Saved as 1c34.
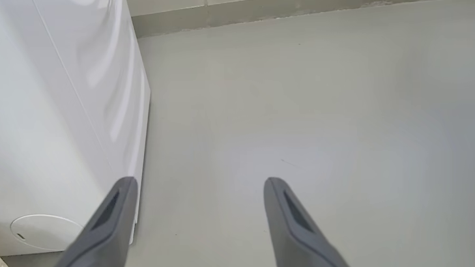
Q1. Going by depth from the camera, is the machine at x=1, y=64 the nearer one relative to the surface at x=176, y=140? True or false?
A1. True.

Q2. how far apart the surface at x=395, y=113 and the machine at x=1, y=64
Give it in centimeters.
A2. 64 centimeters.

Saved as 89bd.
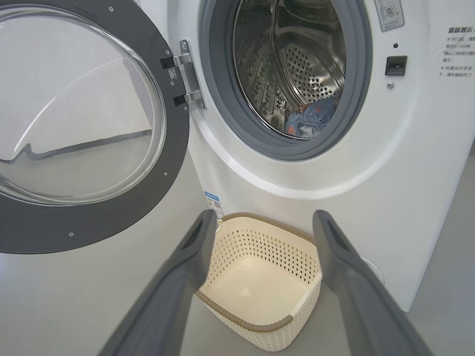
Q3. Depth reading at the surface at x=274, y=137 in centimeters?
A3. 49 centimeters.

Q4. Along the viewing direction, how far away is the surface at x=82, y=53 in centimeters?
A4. 40 centimeters.

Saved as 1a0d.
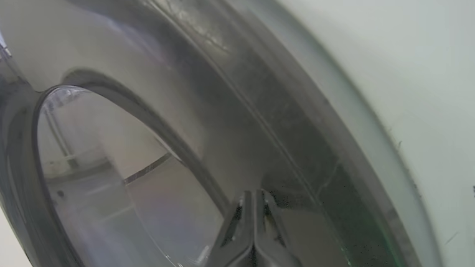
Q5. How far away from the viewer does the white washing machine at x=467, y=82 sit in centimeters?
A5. 8 centimeters.

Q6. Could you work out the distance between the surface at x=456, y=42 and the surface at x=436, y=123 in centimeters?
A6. 2 centimeters.

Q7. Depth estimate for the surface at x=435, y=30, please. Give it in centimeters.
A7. 8 centimeters.

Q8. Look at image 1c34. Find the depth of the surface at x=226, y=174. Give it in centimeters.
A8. 56 centimeters.

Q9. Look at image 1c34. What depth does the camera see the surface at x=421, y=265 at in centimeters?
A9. 43 centimeters.

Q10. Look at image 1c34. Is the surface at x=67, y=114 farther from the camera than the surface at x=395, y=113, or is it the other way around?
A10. The surface at x=395, y=113.

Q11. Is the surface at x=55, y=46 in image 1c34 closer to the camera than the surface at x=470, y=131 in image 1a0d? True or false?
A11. False.

